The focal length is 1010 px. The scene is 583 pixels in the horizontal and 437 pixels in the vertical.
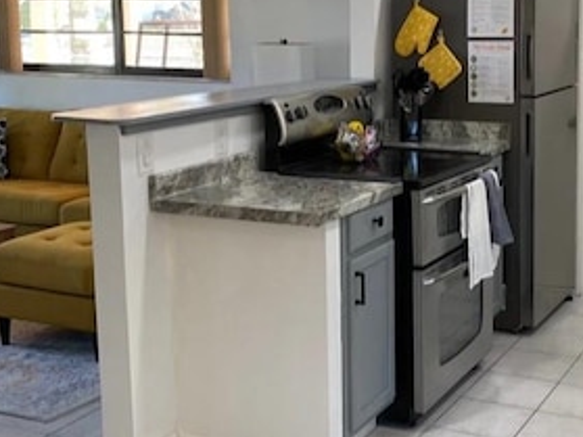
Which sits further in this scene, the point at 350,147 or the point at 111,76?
the point at 111,76

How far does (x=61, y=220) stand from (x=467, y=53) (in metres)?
2.51

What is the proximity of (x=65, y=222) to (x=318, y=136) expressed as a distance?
217 centimetres

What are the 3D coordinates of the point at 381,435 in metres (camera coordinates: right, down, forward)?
(0.32, 0.77, 3.61)

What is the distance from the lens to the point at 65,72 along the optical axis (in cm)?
676

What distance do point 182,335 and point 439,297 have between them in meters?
0.92

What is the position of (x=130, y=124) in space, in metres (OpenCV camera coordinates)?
(-0.49, -0.29, 3.12)

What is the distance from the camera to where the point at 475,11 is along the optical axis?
4.41 metres

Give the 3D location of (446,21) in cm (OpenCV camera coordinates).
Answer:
(70, -89, 450)

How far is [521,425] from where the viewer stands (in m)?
3.65

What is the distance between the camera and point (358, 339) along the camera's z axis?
10.7 ft

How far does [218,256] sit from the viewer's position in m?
3.29

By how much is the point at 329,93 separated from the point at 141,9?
105 inches

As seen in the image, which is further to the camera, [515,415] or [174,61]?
[174,61]

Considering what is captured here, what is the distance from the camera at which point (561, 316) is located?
4.81 metres

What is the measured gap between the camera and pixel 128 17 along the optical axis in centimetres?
644

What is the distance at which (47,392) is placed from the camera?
4.13 m

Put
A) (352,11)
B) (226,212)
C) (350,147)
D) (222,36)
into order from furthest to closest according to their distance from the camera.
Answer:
(222,36), (352,11), (350,147), (226,212)

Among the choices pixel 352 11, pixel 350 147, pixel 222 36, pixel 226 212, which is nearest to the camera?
pixel 226 212

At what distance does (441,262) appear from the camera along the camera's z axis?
143 inches

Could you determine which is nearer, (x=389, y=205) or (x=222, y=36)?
(x=389, y=205)

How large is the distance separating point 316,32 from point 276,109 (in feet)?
7.00

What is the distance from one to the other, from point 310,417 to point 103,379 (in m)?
0.69
